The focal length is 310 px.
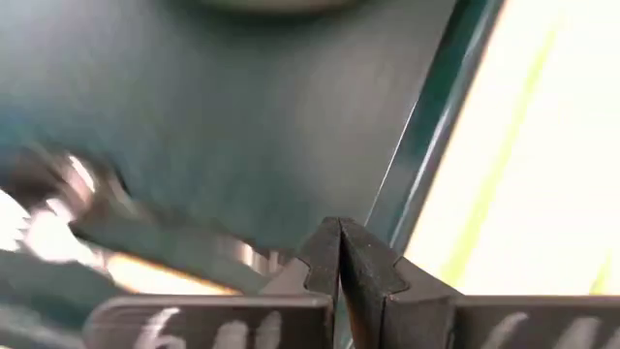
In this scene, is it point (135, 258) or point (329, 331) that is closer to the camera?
point (329, 331)

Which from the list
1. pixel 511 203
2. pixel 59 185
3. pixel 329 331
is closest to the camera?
pixel 329 331

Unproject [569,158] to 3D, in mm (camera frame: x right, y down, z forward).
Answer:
(177, -13, 214)

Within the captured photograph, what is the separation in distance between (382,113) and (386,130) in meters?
0.011

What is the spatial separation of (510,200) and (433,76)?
98mm

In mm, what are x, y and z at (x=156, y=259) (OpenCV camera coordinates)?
(-89, 47, 178)

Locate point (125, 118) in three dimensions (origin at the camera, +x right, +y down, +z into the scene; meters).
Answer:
(-0.106, -0.033, 0.176)

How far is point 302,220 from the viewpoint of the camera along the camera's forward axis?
191 mm

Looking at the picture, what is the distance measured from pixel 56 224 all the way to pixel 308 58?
17.1 centimetres

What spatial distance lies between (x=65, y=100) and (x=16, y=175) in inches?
1.90

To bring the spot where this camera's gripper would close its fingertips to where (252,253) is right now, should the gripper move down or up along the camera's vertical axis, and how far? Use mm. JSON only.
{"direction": "down", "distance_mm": 26}

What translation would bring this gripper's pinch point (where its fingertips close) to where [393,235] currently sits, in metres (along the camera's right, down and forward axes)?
(0.038, 0.015, 0.075)

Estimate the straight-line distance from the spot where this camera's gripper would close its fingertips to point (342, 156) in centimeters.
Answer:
9.0

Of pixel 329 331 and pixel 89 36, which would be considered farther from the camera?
pixel 89 36

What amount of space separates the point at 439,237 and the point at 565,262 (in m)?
0.095

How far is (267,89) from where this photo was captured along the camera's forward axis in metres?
0.187

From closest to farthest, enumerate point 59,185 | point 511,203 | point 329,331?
point 329,331
point 59,185
point 511,203

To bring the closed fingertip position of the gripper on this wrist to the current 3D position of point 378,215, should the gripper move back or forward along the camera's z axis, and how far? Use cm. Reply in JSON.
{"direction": "forward", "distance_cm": 8.1}

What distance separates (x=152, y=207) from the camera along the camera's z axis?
0.586 ft

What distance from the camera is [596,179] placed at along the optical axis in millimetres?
217

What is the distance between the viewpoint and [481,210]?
20.6cm

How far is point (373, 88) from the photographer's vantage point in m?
0.195

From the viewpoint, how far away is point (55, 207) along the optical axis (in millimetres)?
171

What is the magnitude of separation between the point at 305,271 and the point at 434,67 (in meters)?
0.178

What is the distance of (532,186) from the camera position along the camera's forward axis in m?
0.211

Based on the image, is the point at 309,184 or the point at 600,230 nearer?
the point at 309,184

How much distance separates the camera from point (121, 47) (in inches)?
6.90
